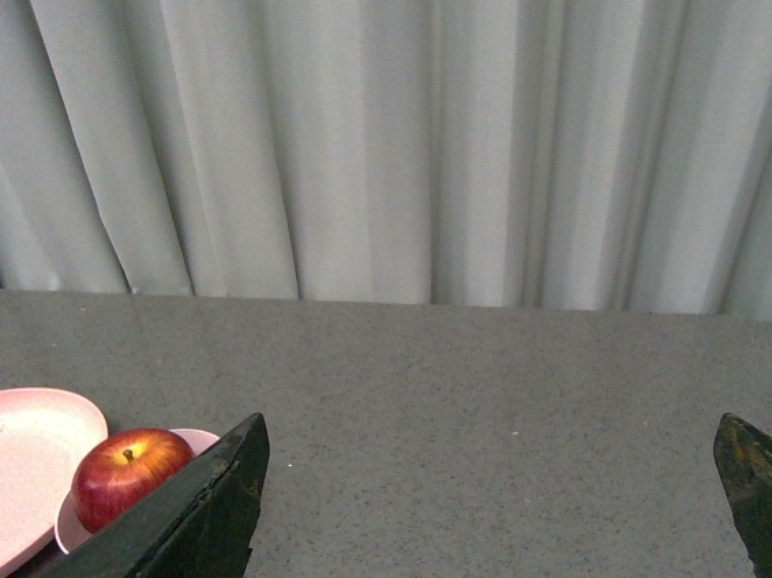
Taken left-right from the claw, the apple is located 8.4 in to the left.
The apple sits 14.4 in from the camera.
